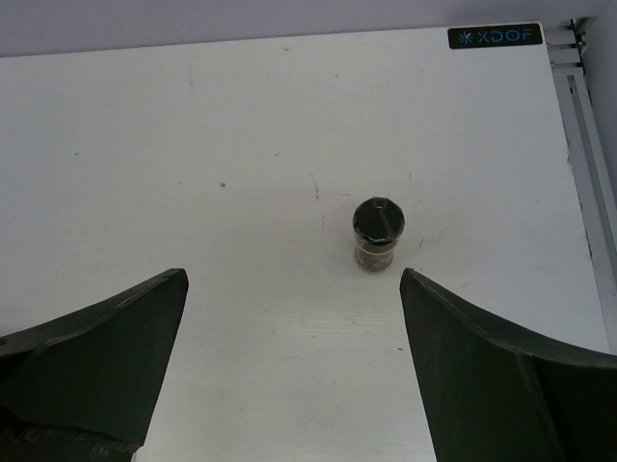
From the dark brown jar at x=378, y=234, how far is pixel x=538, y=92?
30.3 cm
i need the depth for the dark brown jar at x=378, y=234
29.8 cm
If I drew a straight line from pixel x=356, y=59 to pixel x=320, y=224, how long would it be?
22.8 cm
